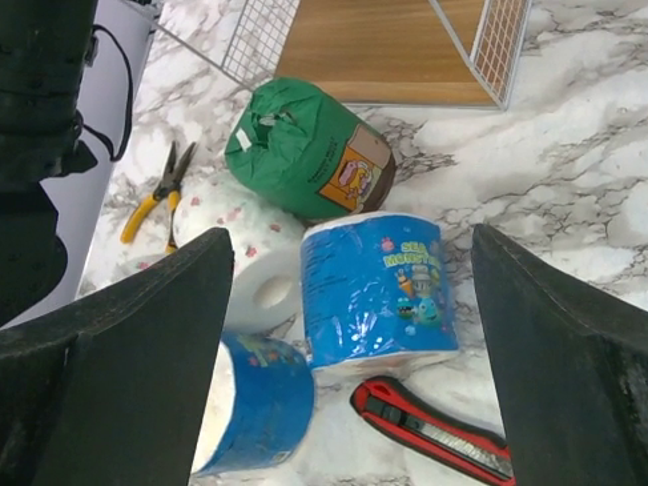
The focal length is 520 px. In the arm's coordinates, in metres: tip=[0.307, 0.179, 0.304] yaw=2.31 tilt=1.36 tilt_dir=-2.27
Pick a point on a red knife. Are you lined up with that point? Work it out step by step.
Red knife: pixel (466, 448)
Spot straight below the gripper: (577, 347)
Offset right in the picture ≈ -0.086 m
Offset up in the picture ≈ -0.065 m
Picture right, in the arm's axes = (cos(yaw), sin(yaw)) = (cos(2.31), sin(2.31)) = (-0.674, 0.739)
Picture up, in the arm's axes = (-sin(yaw), cos(yaw)) = (-0.739, -0.674)
Move = offset right × picture right + offset up × picture up = -0.086 × (-0.674, 0.739) + (-0.065) × (-0.739, -0.674) = (0.106, -0.020) m
New position = tip + move = (0.307, 0.179) + (0.106, -0.020) = (0.413, 0.159) m
Length of the move = √(0.106² + (-0.020)²) = 0.108 m
Lined up (within 0.02 m)? 0.108 ≥ 0.02, so no
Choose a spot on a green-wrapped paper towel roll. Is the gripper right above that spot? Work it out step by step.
Green-wrapped paper towel roll: pixel (301, 151)
Spot straight below the gripper: (577, 347)
Offset right in the picture ≈ -0.153 m
Offset up in the picture ≈ 0.144 m
Picture right, in the arm's axes = (cos(yaw), sin(yaw)) = (cos(2.31), sin(2.31)) = (-0.674, 0.739)
Picture up, in the arm's axes = (-sin(yaw), cos(yaw)) = (-0.739, -0.674)
Move = offset right × picture right + offset up × picture up = -0.153 × (-0.674, 0.739) + 0.144 × (-0.739, -0.674) = (-0.003, -0.210) m
New position = tip + move = (0.307, 0.179) + (-0.003, -0.210) = (0.304, -0.031) m
Length of the move = √((-0.003)² + (-0.210)²) = 0.210 m
Lined up (within 0.02 m)? 0.210 ≥ 0.02, so no
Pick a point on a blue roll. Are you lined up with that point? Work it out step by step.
Blue roll: pixel (377, 304)
Spot straight below the gripper: (577, 347)
Offset right in the picture ≈ -0.103 m
Offset up in the picture ≈ 0.025 m
Picture right, in the arm's axes = (cos(yaw), sin(yaw)) = (cos(2.31), sin(2.31)) = (-0.674, 0.739)
Picture up, in the arm's axes = (-sin(yaw), cos(yaw)) = (-0.739, -0.674)
Move = offset right × picture right + offset up × picture up = -0.103 × (-0.674, 0.739) + 0.025 × (-0.739, -0.674) = (0.051, -0.093) m
New position = tip + move = (0.307, 0.179) + (0.051, -0.093) = (0.358, 0.086) m
Length of the move = √(0.051² + (-0.093)²) = 0.106 m
Lined up (within 0.02 m)? 0.106 ≥ 0.02, so no
